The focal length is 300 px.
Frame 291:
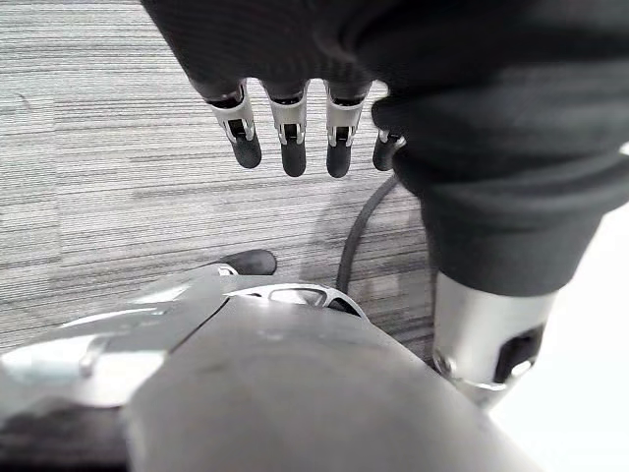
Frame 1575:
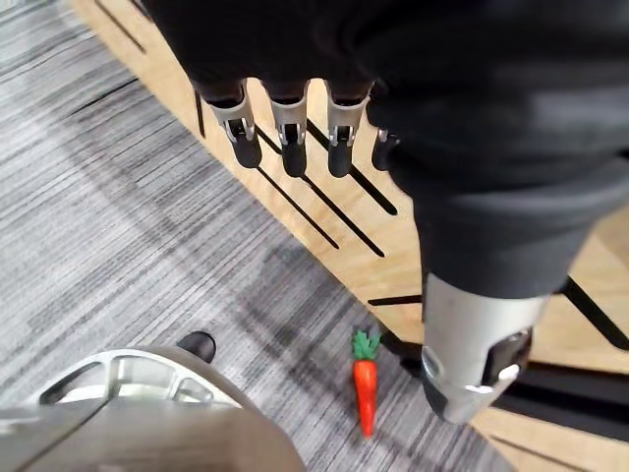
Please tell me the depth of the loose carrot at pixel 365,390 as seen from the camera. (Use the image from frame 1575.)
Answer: approximately 0.624 m
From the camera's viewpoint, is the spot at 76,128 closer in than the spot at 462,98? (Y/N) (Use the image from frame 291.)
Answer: N
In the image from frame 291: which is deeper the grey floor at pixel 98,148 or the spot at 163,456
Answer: the grey floor at pixel 98,148
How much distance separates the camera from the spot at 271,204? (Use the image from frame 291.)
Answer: approximately 0.619 m
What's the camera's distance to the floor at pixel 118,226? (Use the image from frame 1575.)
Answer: approximately 0.600 m
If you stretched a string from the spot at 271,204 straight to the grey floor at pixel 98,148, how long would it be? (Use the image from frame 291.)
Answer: approximately 0.337 m
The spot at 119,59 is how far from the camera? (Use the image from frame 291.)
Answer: approximately 0.593 m
